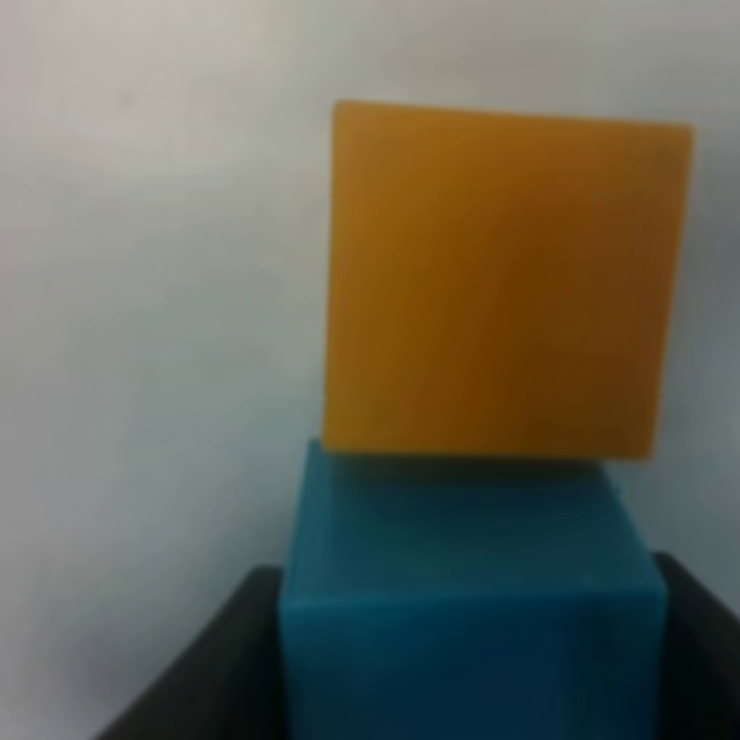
Query: Is the 90 mm finger gap too small to fit the orange block located at [506, 245]?
Options: No | Yes
Result: No
Query: Relative to the orange block located at [506, 245], how far left/right, up/down and forward/back is the small matte blue cube located at [469, 600], using the camera's directions?
Options: left: 5 mm / down: 42 mm / back: 5 mm | left: 5 mm / up: 42 mm / back: 5 mm
Result: left: 5 mm / down: 42 mm / back: 5 mm
